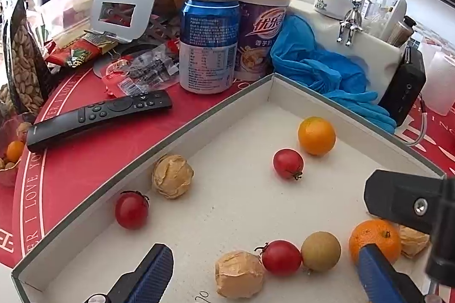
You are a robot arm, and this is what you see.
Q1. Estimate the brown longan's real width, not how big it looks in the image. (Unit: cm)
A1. 2.5 cm.

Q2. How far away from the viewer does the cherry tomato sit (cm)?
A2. 14.8 cm.

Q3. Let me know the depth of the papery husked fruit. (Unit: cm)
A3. 12.9 cm.

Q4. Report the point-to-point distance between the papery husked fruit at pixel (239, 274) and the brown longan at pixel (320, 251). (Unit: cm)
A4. 5.1 cm.

